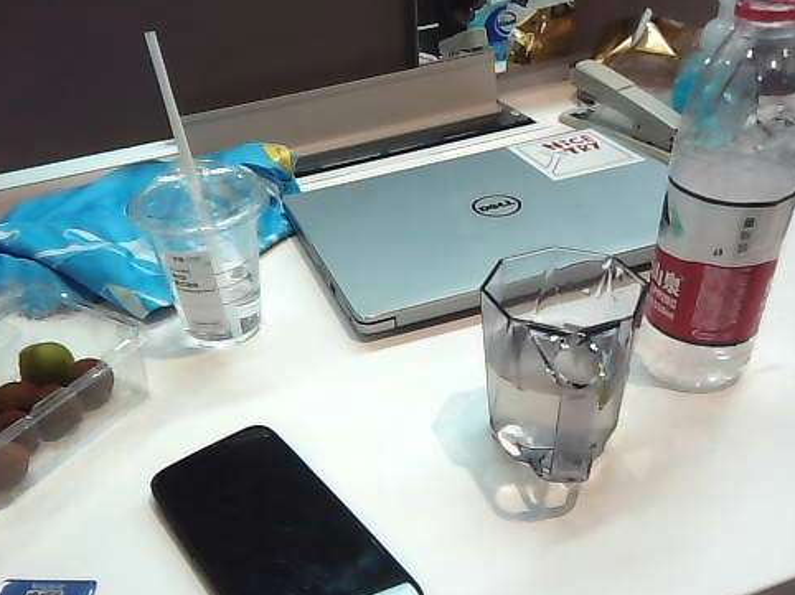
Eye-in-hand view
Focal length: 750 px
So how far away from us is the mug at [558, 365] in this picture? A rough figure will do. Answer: 14 inches.
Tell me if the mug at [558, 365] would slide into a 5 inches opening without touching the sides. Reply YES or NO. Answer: YES.
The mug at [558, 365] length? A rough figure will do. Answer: 5 inches.
